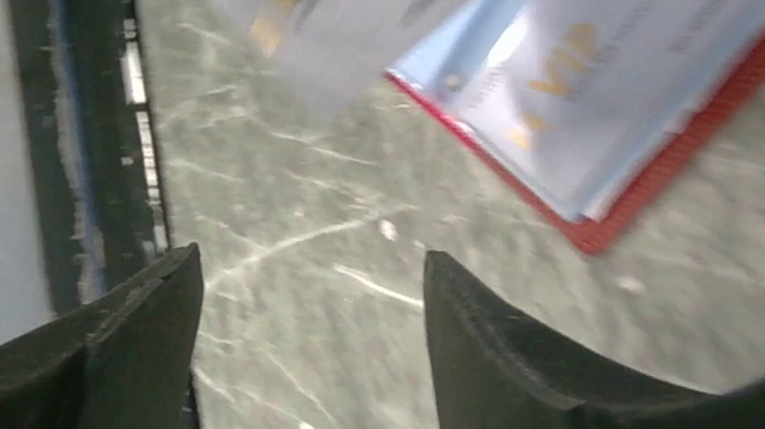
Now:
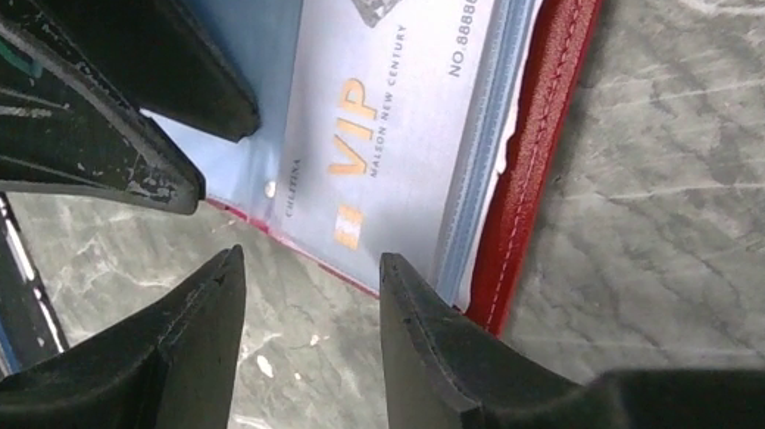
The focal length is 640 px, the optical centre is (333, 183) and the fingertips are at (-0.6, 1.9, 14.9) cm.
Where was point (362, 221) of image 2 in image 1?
[540, 129]
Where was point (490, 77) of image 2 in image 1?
[712, 55]
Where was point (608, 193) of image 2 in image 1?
[761, 165]
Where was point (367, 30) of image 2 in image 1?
out of view
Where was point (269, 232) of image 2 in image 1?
[443, 119]
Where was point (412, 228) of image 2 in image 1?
[582, 147]
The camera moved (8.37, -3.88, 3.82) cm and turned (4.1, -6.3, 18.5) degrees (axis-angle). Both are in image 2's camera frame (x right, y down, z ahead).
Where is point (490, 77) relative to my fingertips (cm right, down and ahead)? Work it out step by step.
Match in image 1: (712, 55)
Lens distortion: small
With the camera's turn undone = (712, 55) rotated by (-4.1, 6.3, -18.5) degrees = (746, -36)
Parallax in x = 746 − 490 = 256 px
Pixels from centre = 746 − 333 = 413 px
Depth = (focal length × move right − pixels from centre × move ahead) / parallax = (640 × 8.37 − 413 × 3.82) / 256 = (5356.8 − 1577.66) / 256 = 3779.14 / 256 = 14.8 cm
Right of the camera = (x − centre x) × depth / focal length = (490 − 333) × 14.8 / 640 = 3.6 cm
Down from the camera = (y − centre y) × depth / focal length = (77 − 183) × 14.8 / 640 = -2.5 cm
Offset = (right, down, depth) − fingertips = (3.6, -2.5, 14.8) − (-0.6, 1.9, 14.9) = (4.2, -4.4, -0.1) cm
Between the fingers? no
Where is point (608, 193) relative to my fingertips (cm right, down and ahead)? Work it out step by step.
Match in image 1: (761, 165)
Lens distortion: small
With the camera's turn undone = (761, 165) rotated by (-4.1, 6.3, -18.5) degrees = (843, 53)
Parallax in x = 843 − 608 = 235 px
Pixels from centre = 843 − 333 = 510 px
Depth = (focal length × move right − pixels from centre × move ahead) / parallax = (640 × 8.37 − 510 × 3.82) / 235 = (5356.8 − 1948.2) / 235 = 3408.6 / 235 = 14.5 cm
Right of the camera = (x − centre x) × depth / focal length = (608 − 333) × 14.5 / 640 = 6.2 cm
Down from the camera = (y − centre y) × depth / focal length = (193 − 183) × 14.5 / 640 = 0.2 cm
Offset = (right, down, depth) − fingertips = (6.2, 0.2, 14.5) − (-0.6, 1.9, 14.9) = (6.8, -1.7, -0.4) cm
Between the fingers? no
